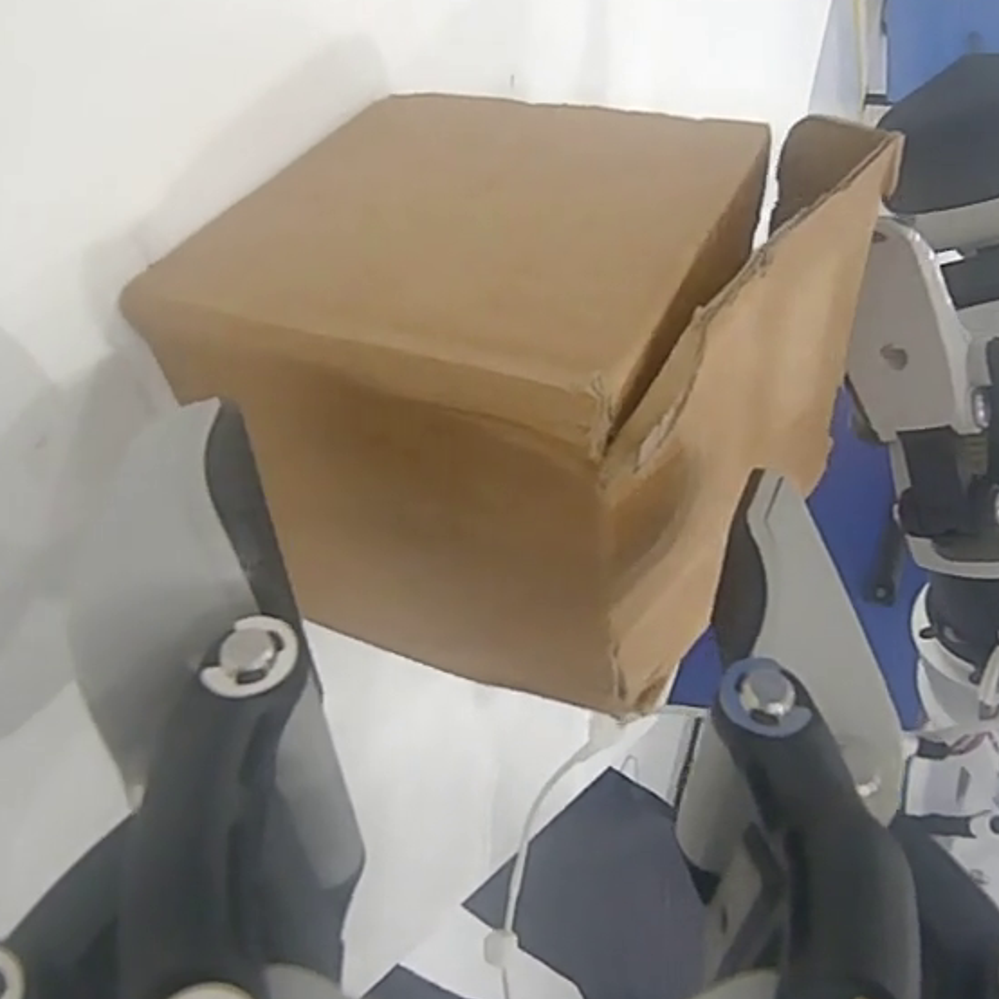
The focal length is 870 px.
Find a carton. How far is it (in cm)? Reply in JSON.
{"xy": [478, 330], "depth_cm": 11.4}
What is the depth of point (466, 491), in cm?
12.1
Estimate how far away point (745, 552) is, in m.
0.117
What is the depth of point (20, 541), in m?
0.126
